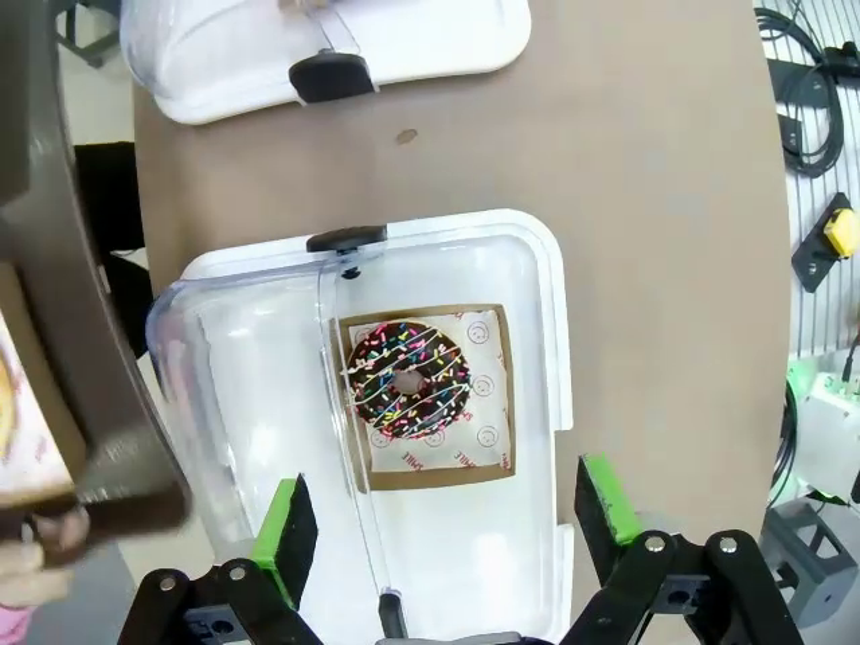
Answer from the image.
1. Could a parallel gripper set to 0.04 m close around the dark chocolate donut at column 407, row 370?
No.
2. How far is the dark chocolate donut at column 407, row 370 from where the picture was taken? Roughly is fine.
35 cm.
